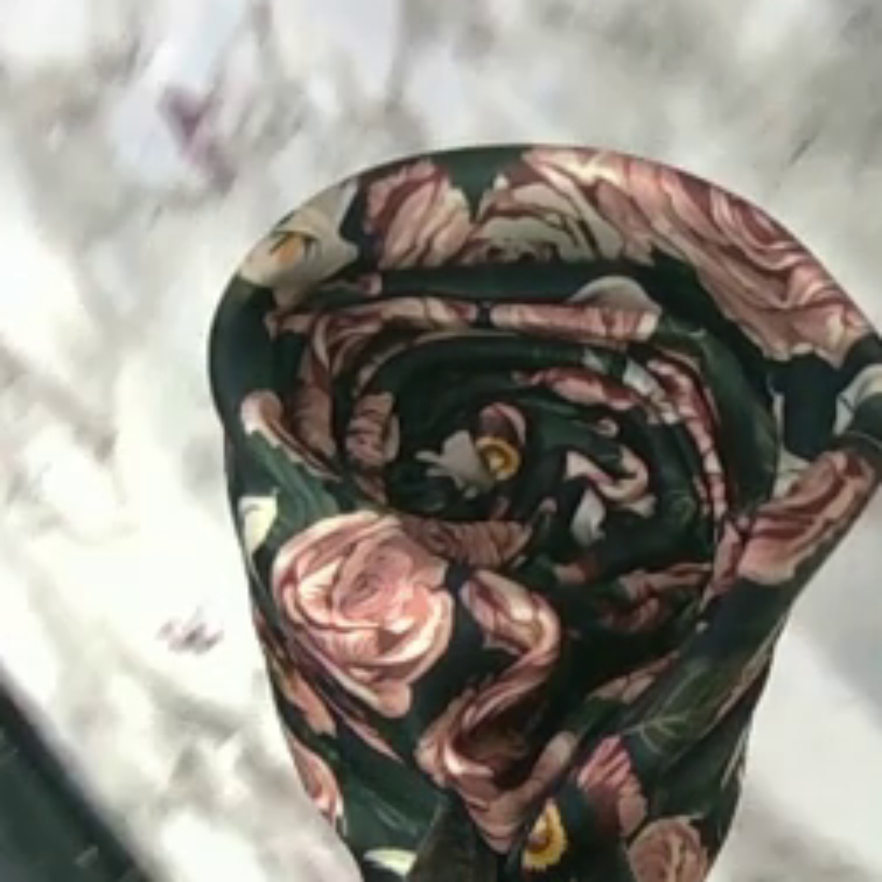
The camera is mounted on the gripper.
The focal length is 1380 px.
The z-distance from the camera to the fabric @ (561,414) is 14 centimeters.
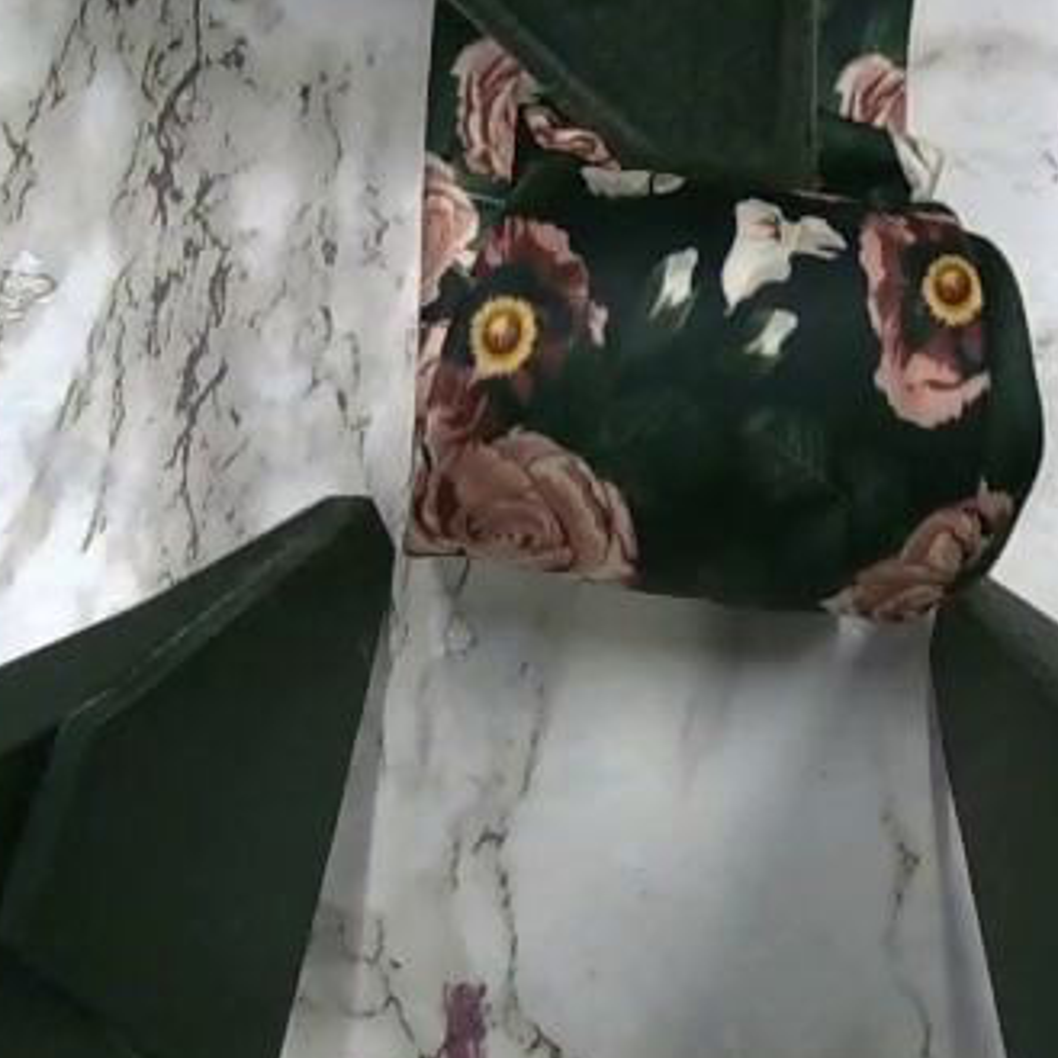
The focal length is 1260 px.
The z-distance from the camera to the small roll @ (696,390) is 11 centimeters.
